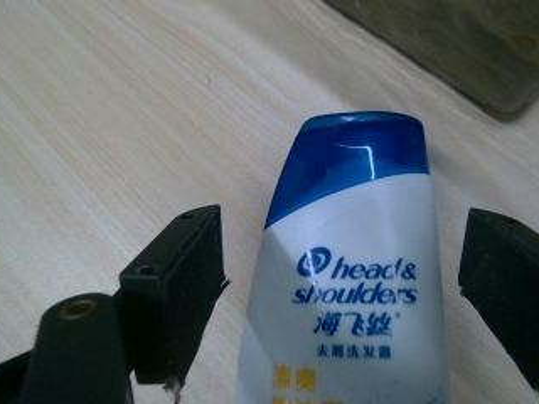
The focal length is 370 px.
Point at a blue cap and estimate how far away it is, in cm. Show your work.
Position in the image: (354, 147)
Edge pixels: (280, 176), (422, 128)
Apparent span = sqrt((422 - 280)^2 + (176 - 128)^2) = 150 px
Real span: about 4.8 cm
Depth = focal length * real span / apparent span = 370 * 4.8 / 150 = 11.8 cm
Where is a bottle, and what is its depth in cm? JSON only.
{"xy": [344, 342], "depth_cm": 9.3}
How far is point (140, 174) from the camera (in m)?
0.147
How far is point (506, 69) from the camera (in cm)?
12.5
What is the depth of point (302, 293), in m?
0.099
